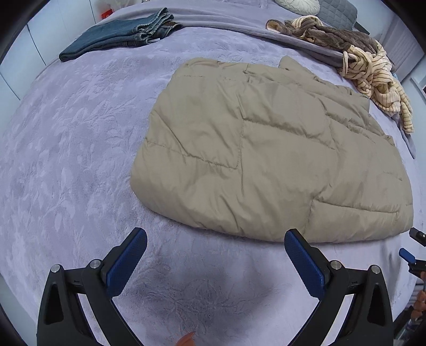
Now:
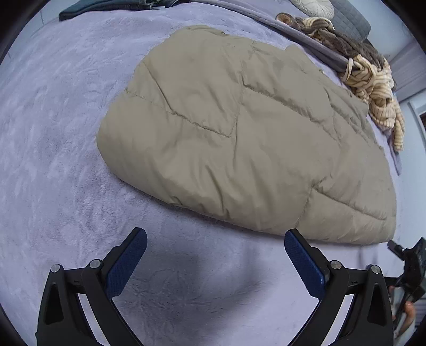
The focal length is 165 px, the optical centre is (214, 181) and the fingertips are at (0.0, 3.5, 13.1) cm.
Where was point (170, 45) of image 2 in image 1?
[173, 90]
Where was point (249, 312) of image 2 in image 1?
[272, 312]
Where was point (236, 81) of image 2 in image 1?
[236, 117]
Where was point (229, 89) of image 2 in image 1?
[231, 125]
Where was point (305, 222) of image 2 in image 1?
[311, 228]
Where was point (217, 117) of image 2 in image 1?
[224, 153]
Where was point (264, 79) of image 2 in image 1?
[259, 110]
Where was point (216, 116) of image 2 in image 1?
[223, 152]
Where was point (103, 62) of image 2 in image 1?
[117, 108]
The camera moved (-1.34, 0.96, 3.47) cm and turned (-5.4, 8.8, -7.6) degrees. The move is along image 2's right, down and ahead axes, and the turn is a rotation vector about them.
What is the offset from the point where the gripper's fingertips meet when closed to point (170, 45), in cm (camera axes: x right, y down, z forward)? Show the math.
Same point in image 1: (173, 90)
Lens distortion: too large to triangulate
Estimated depth ≈ 14.2 cm
Right of the camera ≈ -5.3 cm
Down from the camera ≈ -16.4 cm
From the fingertips = (right, down, depth) − fingertips = (-5.3, -16.4, 14.2) − (0.0, 3.5, 13.1) = (-5.3, -19.9, 1.1) cm
If I closed now, would that point be between the fingertips? no
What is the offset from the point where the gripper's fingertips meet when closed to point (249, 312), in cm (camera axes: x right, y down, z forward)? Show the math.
Same point in image 1: (272, 312)
Lens distortion: too large to triangulate
Estimated depth ≈ 14.2 cm
Right of the camera ≈ 4.0 cm
Down from the camera ≈ 14.9 cm
From the fingertips = (right, down, depth) − fingertips = (4.0, 14.9, 14.2) − (0.0, 3.5, 13.1) = (4.0, 11.4, 1.1) cm
If I closed now, would that point be between the fingertips? no
